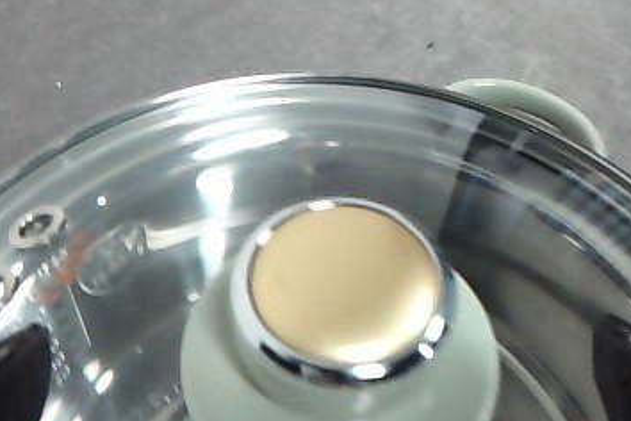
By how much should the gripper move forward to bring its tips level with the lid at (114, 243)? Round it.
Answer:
Roughly 0.11 m ahead of the tips.
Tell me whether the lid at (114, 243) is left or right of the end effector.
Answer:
It's left for the lid at (114, 243).
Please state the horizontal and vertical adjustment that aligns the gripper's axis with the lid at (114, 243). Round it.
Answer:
It's 0.06 m left and 0.03 m down in the gripper's frame.
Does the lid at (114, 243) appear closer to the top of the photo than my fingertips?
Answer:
Yes.
